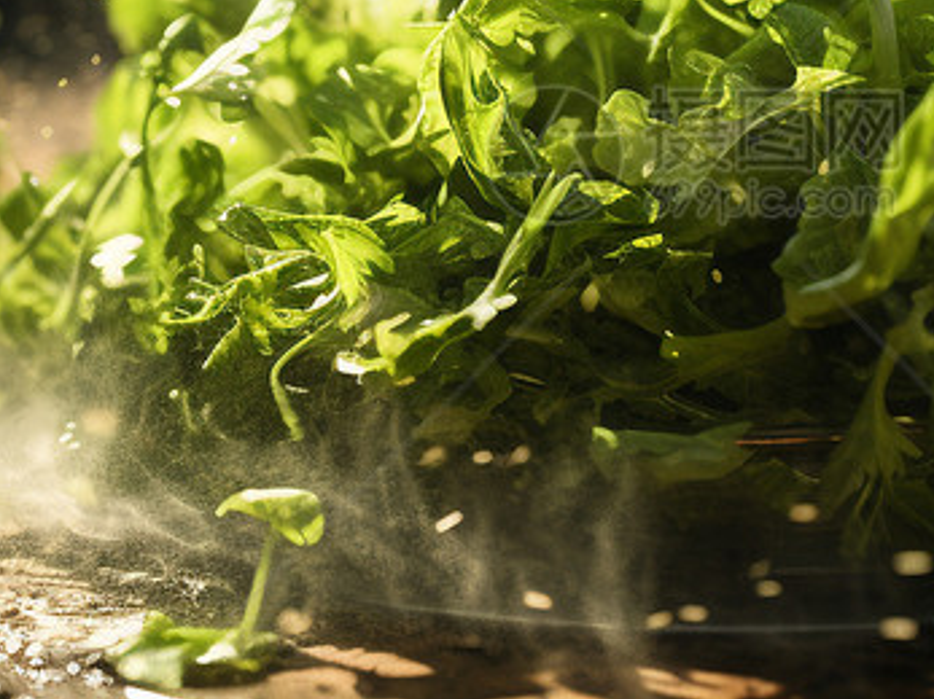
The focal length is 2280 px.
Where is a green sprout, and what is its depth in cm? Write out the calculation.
Pixel: (238, 641)
Edges: (160, 686), (313, 496)
Size in the image = √((313 - 160)² + (686 - 496)²) = 244 px
Real size ≈ 3.8 cm
Distance from the camera = focal length · real size / size in the image = 2280 · 3.8 / 244 = 35.5 cm
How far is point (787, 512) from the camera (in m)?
0.36
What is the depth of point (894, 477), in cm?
35.2
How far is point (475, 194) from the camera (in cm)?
37.9
